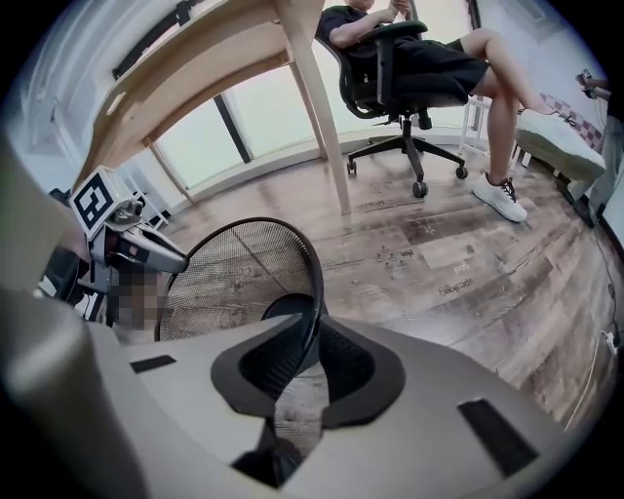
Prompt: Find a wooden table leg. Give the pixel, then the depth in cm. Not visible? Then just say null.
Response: (322, 127), 35.1 centimeters

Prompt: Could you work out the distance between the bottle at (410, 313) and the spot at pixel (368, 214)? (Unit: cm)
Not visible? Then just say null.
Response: null

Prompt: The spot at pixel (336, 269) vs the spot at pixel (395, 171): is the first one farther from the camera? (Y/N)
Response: N

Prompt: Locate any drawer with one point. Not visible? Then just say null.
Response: null

